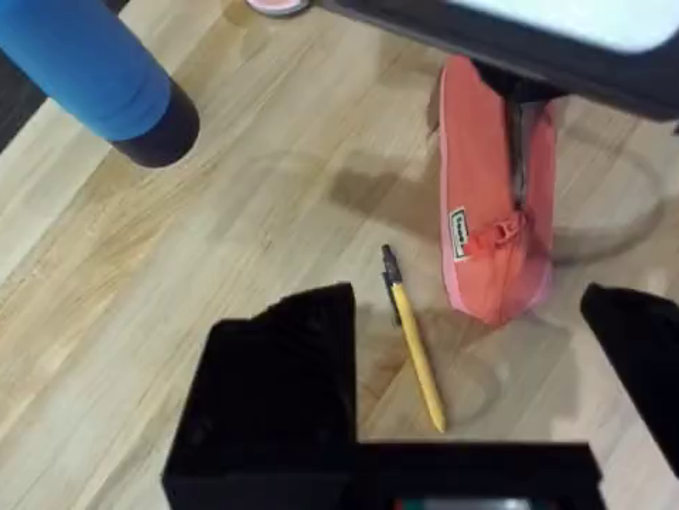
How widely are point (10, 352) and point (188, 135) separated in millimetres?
235

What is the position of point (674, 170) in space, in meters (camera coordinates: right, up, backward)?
(0.264, 0.066, -0.400)

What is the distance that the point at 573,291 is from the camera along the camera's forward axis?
39.1 cm

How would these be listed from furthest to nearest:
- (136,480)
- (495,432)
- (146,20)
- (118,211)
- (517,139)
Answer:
(146,20) > (118,211) > (136,480) > (495,432) > (517,139)

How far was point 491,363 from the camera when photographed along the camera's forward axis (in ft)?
1.268

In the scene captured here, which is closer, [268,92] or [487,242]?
[487,242]

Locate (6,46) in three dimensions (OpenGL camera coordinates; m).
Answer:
(-0.195, 0.122, -0.307)

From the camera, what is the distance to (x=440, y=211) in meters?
0.412

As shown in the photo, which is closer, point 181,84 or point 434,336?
point 434,336

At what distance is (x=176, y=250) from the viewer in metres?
0.439

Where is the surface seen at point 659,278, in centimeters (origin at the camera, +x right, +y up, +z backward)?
(24.3, -1.8, -38.5)

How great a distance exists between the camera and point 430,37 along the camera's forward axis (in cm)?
11.8

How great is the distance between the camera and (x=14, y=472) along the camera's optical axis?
0.415 metres

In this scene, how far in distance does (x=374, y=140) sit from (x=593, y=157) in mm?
178

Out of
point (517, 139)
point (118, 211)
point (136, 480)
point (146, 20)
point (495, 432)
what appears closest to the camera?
point (517, 139)

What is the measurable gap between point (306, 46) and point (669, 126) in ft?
1.024

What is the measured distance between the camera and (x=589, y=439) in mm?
367

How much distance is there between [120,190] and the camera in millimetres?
457

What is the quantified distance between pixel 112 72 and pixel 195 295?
177mm

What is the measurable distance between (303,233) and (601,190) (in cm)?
24.1

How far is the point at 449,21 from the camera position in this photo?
0.112 metres

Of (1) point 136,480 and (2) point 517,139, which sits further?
(1) point 136,480
